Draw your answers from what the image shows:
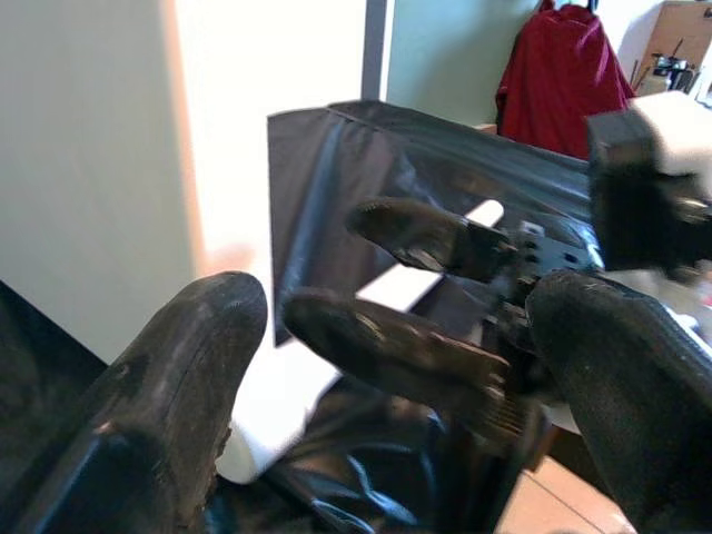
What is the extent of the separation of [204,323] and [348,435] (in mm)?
222

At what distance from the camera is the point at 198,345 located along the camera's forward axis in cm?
7.0

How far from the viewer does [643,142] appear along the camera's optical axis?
0.14 metres

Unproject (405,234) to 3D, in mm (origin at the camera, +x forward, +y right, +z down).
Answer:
(210, 20, -14)

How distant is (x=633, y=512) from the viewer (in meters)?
0.07

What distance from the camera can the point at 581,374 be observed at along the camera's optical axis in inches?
3.28

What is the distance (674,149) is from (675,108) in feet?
0.07

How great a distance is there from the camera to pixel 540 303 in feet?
0.32

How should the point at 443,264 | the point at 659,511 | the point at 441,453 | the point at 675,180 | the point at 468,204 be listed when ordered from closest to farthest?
the point at 659,511 → the point at 675,180 → the point at 443,264 → the point at 441,453 → the point at 468,204

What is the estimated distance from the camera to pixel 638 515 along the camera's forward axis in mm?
70

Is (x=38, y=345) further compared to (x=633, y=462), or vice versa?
(x=38, y=345)

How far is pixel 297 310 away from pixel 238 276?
50mm

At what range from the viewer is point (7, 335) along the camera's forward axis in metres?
0.32

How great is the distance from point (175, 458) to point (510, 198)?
0.61 meters

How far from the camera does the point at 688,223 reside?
135mm

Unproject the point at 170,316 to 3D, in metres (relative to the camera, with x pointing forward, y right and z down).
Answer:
(0.073, -0.031, 0.008)

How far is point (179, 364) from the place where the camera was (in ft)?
0.21

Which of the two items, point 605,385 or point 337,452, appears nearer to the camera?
point 605,385

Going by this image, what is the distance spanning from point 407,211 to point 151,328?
15.0 cm

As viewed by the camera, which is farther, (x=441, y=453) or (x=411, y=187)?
(x=411, y=187)

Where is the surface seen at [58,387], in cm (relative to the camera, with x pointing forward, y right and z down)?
(28.3, -19.3, 7.8)

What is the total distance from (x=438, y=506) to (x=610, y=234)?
8.06 inches

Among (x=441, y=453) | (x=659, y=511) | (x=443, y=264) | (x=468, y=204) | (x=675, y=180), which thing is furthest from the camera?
(x=468, y=204)
